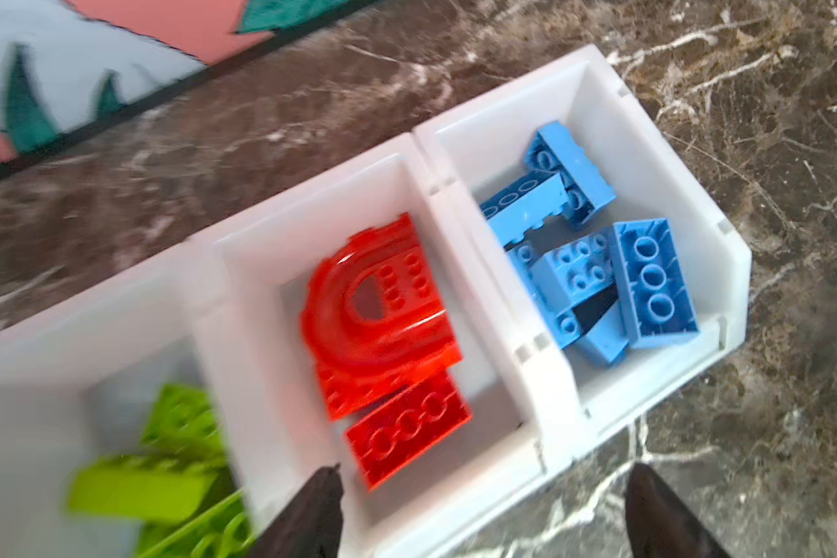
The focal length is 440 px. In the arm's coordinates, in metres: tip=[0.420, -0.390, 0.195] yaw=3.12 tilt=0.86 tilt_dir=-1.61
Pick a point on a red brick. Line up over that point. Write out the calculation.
Red brick: at (408, 430)
Spot straight below the gripper: (467, 456)
Gap right in the picture ~ -0.032 m
Gap up in the picture ~ 0.013 m
Picture right, in the arm's axes = (cos(yaw), sin(yaw)) = (cos(3.12), sin(3.12)) = (-1.000, 0.022)
Picture up, in the arm's axes = (-sin(yaw), cos(yaw)) = (-0.022, -1.000)
Move = gap right * picture right + gap up * picture up = -0.032 * (-1.000, 0.022) + 0.013 * (-0.022, -1.000) = (0.032, -0.014) m
New position = tip + move = (0.420, -0.390) + (0.032, -0.014) = (0.452, -0.404) m
Distance to move = sqrt(0.032**2 + (-0.014)**2) = 0.035 m
Lined up before moving (within 0.02 m)? 0.035 >= 0.02, so no
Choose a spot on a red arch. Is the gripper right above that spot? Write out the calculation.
Red arch: at (374, 302)
Spot straight below the gripper: (467, 456)
Gap right in the picture ~ -0.056 m
Gap up in the picture ~ 0.078 m
Picture right, in the arm's axes = (cos(yaw), sin(yaw)) = (cos(3.12), sin(3.12)) = (-1.000, 0.022)
Picture up, in the arm's axes = (-sin(yaw), cos(yaw)) = (-0.022, -1.000)
Move = gap right * picture right + gap up * picture up = -0.056 * (-1.000, 0.022) + 0.078 * (-0.022, -1.000) = (0.054, -0.079) m
New position = tip + move = (0.420, -0.390) + (0.054, -0.079) = (0.474, -0.469) m
Distance to move = sqrt(0.054**2 + (-0.079)**2) = 0.096 m
Lined up (within 0.02 m)? 0.096 >= 0.02, so no
